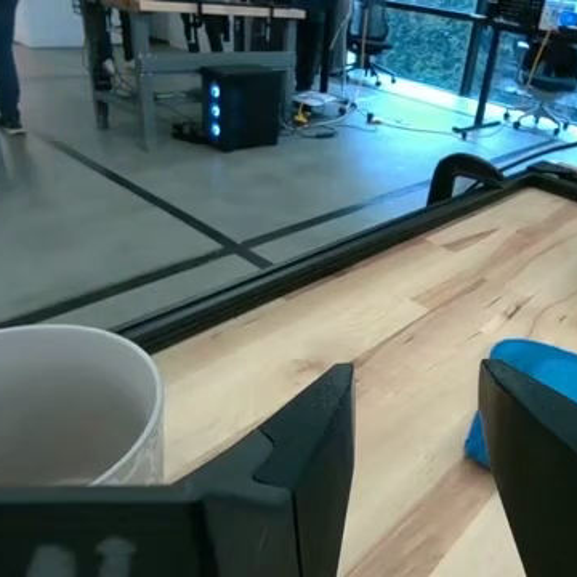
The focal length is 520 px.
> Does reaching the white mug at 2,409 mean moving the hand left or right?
Left
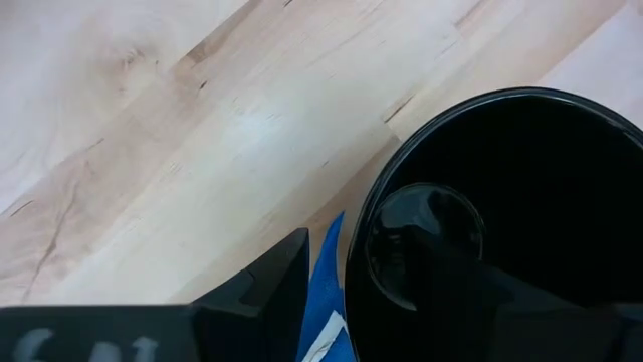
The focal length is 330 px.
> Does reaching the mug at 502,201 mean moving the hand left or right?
Right
